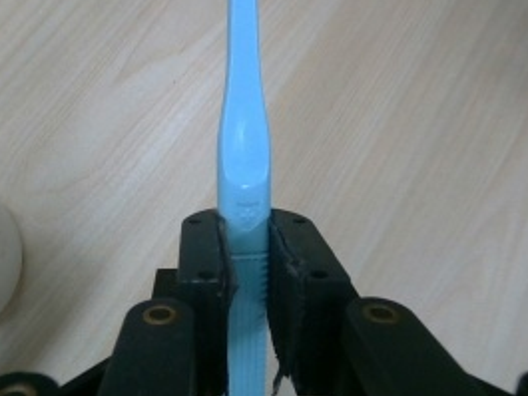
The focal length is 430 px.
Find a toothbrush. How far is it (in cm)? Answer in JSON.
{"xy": [242, 130], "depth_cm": 9.1}
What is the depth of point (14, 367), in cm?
17.8
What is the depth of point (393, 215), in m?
0.210
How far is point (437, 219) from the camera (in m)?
0.211
